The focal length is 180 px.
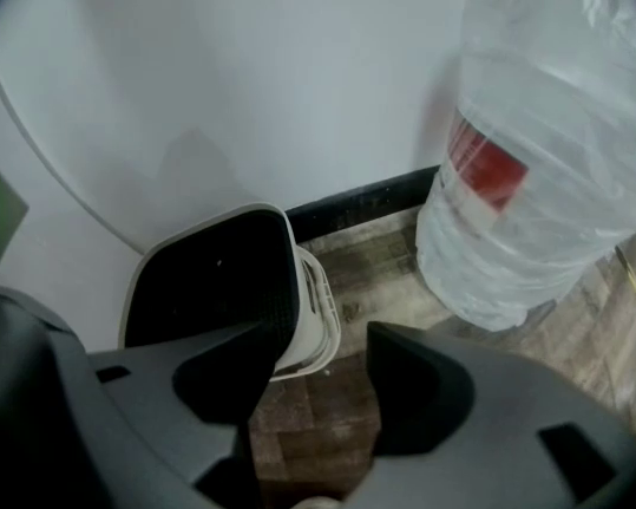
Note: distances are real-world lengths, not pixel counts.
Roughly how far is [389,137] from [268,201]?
8.98 inches

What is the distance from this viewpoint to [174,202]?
24.7cm

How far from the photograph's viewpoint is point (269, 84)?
0.149 m

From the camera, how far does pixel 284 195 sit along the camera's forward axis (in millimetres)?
292

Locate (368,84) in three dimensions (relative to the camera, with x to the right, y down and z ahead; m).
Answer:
(0.066, -0.214, 0.163)

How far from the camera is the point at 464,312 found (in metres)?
0.220

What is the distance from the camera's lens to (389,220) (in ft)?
1.194

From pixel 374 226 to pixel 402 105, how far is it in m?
0.233

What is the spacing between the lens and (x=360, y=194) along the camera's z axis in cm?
31.3

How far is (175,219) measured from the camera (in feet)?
0.898

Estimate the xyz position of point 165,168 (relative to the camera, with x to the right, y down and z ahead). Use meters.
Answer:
(-0.228, -0.123, 0.196)

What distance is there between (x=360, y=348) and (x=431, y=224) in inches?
9.00

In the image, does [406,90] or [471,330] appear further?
[471,330]

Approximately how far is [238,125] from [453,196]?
279mm

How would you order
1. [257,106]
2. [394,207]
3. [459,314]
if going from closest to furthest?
[257,106], [459,314], [394,207]

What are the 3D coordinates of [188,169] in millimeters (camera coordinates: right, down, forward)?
(-194, -122, 210)

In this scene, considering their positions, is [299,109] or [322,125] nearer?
[299,109]

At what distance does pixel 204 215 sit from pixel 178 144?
13.5 centimetres

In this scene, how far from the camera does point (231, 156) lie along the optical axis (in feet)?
0.701

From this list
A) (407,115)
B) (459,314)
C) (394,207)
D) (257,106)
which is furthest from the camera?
(394,207)

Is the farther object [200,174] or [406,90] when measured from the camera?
[200,174]

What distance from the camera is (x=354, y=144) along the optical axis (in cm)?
23.5

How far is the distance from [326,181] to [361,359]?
0.307 metres
